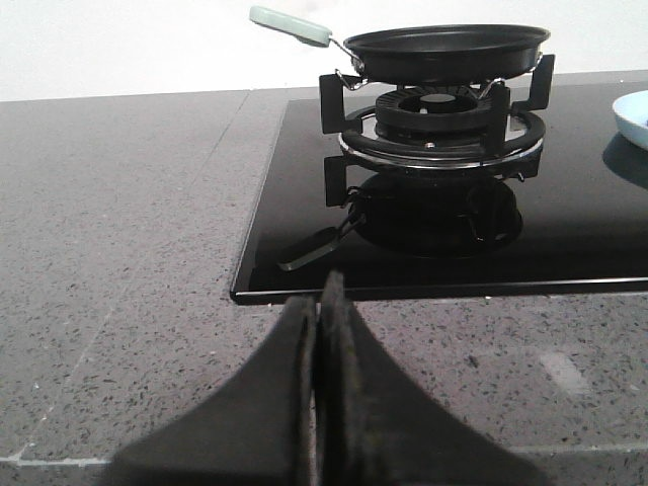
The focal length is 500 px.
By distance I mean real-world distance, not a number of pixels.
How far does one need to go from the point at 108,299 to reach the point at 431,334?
0.16 m

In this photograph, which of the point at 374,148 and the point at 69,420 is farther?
the point at 374,148

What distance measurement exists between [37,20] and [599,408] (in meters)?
0.75

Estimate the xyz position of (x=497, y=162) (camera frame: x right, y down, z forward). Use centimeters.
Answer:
(13.2, -4.4, 37.9)

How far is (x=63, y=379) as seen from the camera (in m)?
0.21

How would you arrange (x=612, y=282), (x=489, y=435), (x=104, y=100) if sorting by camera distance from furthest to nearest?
(x=104, y=100) > (x=612, y=282) > (x=489, y=435)

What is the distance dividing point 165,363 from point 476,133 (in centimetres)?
29.9

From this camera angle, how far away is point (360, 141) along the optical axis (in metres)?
0.41

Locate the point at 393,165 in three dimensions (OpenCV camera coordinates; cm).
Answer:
(5.4, -4.3, 38.8)

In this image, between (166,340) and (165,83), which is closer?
(166,340)

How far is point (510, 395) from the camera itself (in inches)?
7.39

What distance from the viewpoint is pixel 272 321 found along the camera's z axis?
0.23m

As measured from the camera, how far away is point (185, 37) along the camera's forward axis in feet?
2.21

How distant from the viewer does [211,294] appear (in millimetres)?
258

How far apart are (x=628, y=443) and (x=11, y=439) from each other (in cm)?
21.6

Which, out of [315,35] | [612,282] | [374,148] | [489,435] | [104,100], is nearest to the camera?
[489,435]

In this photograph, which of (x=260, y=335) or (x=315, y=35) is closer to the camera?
(x=260, y=335)

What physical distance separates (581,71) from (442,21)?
21.0 centimetres

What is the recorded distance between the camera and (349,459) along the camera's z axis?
0.222ft

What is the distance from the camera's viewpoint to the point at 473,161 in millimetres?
378

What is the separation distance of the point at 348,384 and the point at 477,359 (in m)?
0.14

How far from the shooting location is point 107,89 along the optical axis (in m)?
0.70

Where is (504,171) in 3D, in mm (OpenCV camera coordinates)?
(135, -37, 375)
